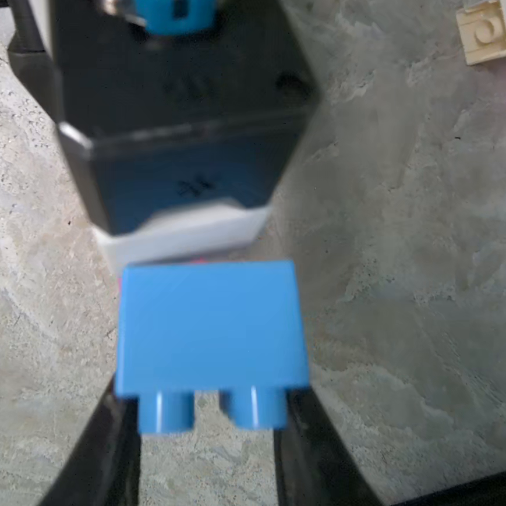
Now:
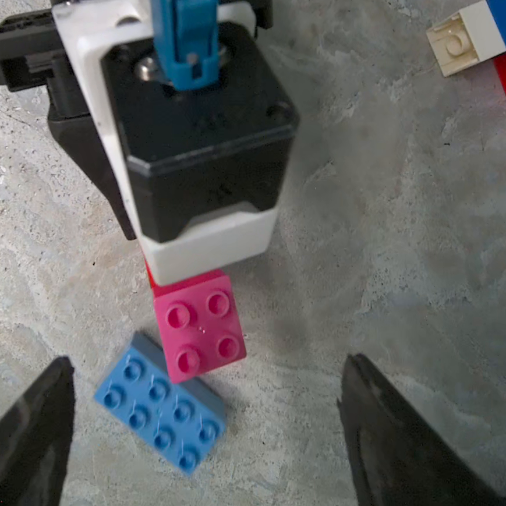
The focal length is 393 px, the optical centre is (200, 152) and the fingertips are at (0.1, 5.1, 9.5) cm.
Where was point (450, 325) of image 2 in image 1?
[431, 321]
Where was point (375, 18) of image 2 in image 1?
out of view
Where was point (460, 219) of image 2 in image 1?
[458, 217]
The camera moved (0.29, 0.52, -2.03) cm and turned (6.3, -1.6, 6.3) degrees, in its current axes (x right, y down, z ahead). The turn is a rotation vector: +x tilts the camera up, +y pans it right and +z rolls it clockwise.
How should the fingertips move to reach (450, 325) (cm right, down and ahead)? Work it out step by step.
Match in image 1: (431, 321)
Lens distortion: small, but non-square pixels can throw off triangulation
Depth by eye ≈ 24.8 cm
Right of the camera ≈ 15.8 cm
Down from the camera ≈ 10.2 cm
From the fingertips = (right, down, depth) - fingertips = (15.8, 10.2, 24.8) - (0.1, 5.1, 9.5) = (15.7, 5.1, 15.3) cm
If I closed now, would that point be between the fingertips? no
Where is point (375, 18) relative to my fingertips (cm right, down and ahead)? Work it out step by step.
Match in image 1: out of view, so can't triangulate
Depth by eye ≈ 25.7 cm
Right of the camera ≈ 11.4 cm
Down from the camera ≈ -8.2 cm
From the fingertips = (right, down, depth) - fingertips = (11.4, -8.2, 25.7) - (0.1, 5.1, 9.5) = (11.3, -13.3, 16.2) cm
If I closed now, would that point be between the fingertips? no
